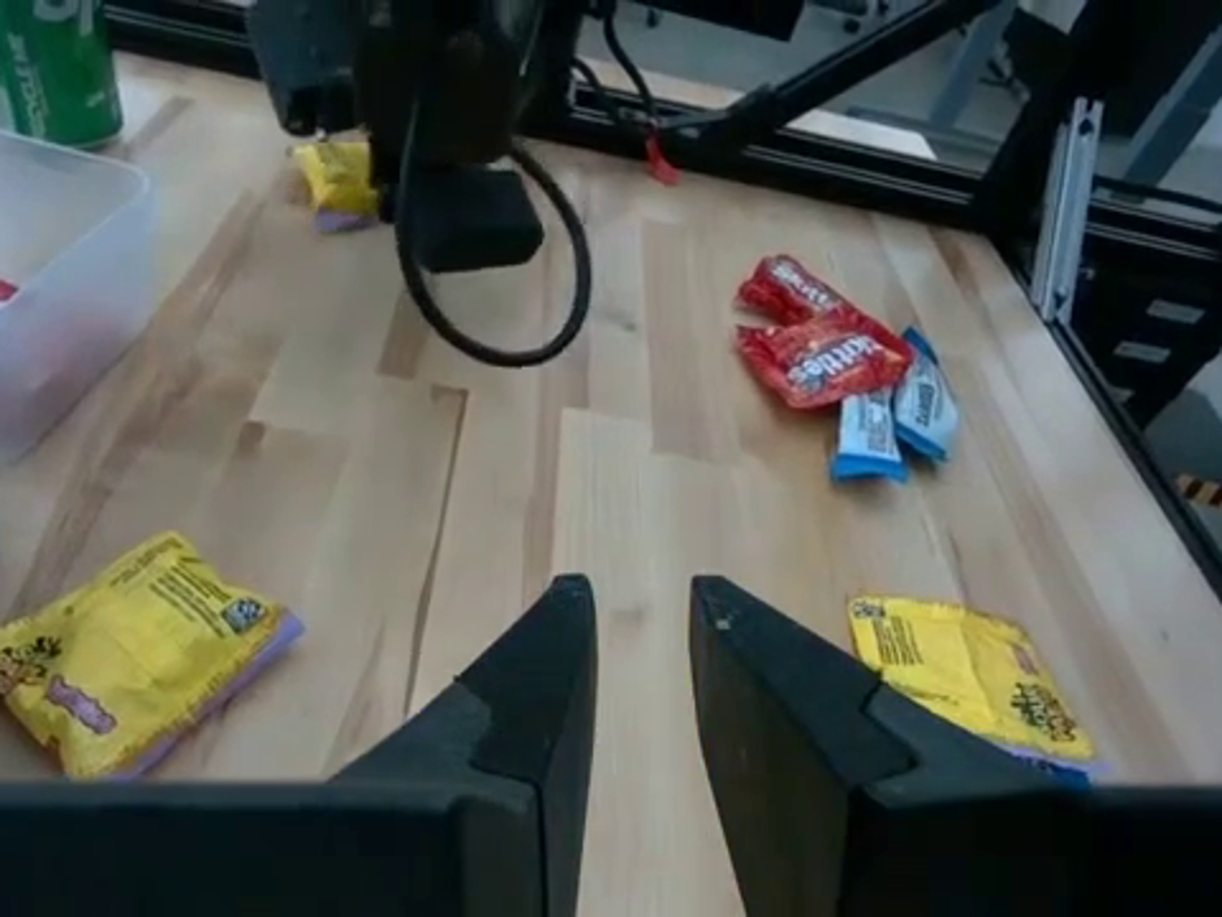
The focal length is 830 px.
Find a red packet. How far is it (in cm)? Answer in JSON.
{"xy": [831, 357], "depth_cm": 42.6}
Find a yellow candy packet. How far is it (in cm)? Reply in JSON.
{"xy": [113, 666], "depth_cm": 23.6}
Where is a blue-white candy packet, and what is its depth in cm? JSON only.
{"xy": [927, 411], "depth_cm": 41.6}
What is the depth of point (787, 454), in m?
0.39
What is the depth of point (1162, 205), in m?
0.71
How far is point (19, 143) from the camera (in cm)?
33.5
